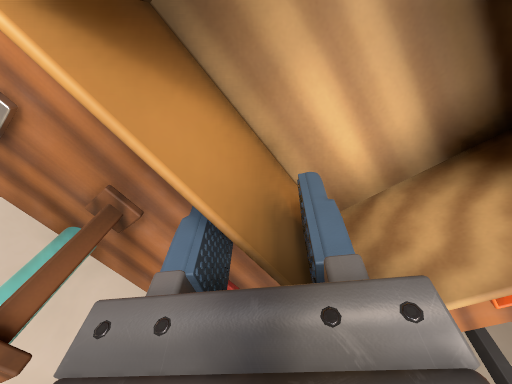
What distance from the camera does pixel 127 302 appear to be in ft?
0.230

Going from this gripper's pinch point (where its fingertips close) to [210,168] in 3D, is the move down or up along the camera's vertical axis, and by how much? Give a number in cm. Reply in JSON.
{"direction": "up", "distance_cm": 1.7}

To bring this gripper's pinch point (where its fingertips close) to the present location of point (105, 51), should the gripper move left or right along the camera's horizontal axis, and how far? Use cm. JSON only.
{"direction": "left", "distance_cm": 5.1}

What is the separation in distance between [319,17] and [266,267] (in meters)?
0.121

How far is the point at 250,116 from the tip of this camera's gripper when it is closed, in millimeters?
58

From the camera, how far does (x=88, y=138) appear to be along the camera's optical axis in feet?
0.602

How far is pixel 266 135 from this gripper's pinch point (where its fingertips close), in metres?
0.050

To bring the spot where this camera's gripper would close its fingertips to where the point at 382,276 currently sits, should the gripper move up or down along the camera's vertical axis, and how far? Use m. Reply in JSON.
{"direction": "down", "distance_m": 0.036}

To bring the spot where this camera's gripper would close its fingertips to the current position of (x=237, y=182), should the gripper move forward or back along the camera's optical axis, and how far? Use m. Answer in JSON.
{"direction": "back", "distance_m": 0.029}

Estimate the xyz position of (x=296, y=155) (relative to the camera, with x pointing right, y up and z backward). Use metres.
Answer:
(0.027, 0.024, -0.158)

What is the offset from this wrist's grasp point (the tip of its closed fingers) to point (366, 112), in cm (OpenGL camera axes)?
(6.1, 5.5, -0.8)

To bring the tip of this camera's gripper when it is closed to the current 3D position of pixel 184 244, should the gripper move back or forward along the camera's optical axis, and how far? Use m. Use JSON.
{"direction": "back", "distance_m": 0.039}

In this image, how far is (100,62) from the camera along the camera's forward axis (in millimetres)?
70

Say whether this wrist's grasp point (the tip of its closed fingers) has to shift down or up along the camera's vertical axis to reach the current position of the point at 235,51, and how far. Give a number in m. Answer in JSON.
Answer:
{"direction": "up", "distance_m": 0.084}

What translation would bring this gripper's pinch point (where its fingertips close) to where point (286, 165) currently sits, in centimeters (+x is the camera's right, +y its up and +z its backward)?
(1.7, 2.6, -3.2)

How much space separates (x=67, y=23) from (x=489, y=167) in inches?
7.58

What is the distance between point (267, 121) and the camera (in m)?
0.148

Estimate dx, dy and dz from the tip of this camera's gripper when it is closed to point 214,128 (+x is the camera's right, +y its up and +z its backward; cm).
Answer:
(-2.3, 3.8, 2.1)

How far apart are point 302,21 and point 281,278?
12.3 centimetres

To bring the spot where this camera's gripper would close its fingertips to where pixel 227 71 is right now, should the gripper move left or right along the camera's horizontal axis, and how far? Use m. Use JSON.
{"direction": "left", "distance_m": 0.020}
